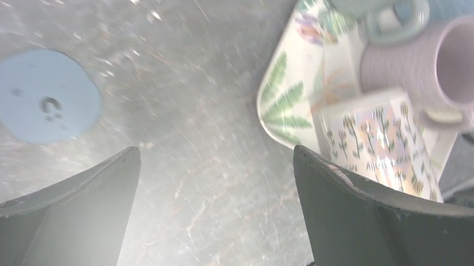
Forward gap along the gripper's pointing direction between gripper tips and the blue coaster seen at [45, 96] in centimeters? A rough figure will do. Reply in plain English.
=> Roughly 9 centimetres.
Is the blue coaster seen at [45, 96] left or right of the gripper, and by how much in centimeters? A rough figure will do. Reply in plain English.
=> My estimate is 15 centimetres left.
